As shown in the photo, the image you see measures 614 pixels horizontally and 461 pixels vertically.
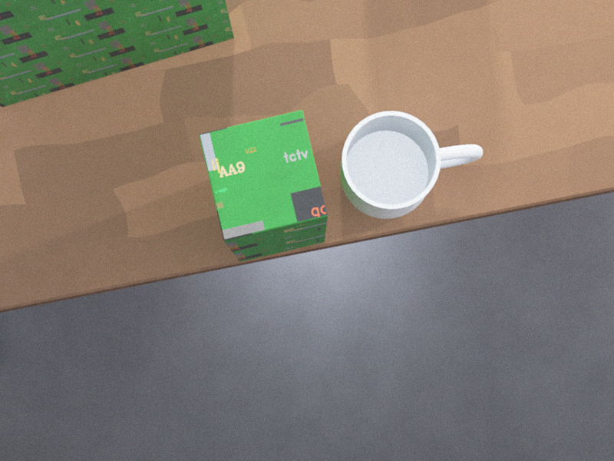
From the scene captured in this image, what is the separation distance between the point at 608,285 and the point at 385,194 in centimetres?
85.3

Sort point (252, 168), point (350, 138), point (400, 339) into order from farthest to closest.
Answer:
1. point (400, 339)
2. point (350, 138)
3. point (252, 168)

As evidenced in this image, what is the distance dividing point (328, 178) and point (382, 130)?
58 millimetres

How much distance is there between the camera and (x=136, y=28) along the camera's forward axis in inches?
39.65

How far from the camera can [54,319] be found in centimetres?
187.9

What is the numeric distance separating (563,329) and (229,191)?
41.97 inches

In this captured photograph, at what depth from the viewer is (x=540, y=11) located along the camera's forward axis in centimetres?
112.6

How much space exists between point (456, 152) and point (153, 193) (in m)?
0.247

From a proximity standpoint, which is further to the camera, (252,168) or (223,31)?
(223,31)

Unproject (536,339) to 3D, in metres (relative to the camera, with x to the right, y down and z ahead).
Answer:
(0.310, 0.147, 1.875)

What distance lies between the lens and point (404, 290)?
1.881 m

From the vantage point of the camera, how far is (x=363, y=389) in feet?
6.134

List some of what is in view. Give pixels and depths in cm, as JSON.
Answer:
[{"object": "box", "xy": [265, 186], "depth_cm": 90.0}]

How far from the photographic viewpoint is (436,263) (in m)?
1.884

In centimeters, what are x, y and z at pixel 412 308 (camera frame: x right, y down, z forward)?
(14.3, 10.6, 187.9)

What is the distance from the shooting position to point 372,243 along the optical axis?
1.887 meters

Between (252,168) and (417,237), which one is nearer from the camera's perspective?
(252,168)

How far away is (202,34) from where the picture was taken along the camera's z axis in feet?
3.540
